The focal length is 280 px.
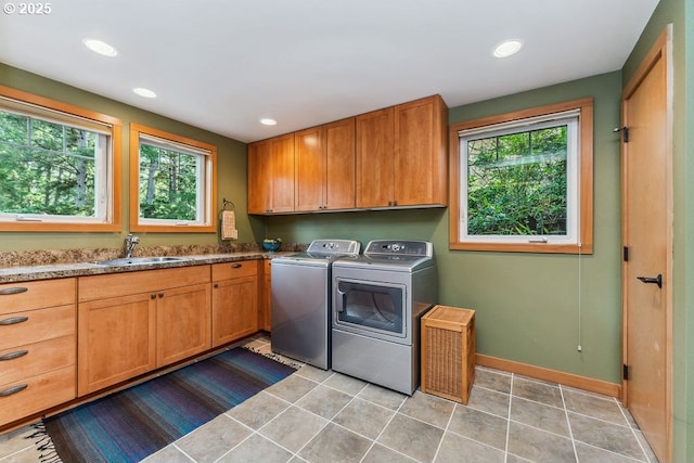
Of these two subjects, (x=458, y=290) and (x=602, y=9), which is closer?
(x=602, y=9)

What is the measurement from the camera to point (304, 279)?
256 cm

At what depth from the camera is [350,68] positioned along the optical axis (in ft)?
6.63

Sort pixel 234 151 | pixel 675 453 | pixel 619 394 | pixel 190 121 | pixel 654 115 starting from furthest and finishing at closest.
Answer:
1. pixel 234 151
2. pixel 190 121
3. pixel 619 394
4. pixel 654 115
5. pixel 675 453

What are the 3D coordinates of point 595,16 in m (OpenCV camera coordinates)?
(1.33, -1.15, 1.52)

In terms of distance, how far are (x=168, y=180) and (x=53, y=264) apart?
123cm

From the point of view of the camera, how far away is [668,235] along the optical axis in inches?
52.0

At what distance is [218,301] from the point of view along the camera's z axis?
2758 millimetres

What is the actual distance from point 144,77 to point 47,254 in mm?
1524

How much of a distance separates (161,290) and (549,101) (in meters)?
3.46

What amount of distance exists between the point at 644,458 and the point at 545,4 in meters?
2.37

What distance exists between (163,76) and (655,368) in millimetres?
3582

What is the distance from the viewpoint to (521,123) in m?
2.34

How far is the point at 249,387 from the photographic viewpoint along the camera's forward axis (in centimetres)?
215

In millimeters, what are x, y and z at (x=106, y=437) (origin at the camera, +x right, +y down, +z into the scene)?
(-1370, 1175, 1618)

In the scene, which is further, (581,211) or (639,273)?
(581,211)

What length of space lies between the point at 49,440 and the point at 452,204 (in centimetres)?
316

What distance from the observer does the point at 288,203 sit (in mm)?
3326

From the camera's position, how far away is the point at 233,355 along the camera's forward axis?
271 centimetres

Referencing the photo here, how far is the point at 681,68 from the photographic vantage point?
123cm

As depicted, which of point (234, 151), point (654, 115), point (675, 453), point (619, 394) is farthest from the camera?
point (234, 151)

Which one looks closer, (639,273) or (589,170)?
(639,273)

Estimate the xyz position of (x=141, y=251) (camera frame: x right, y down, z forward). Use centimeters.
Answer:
(-195, 19, 269)
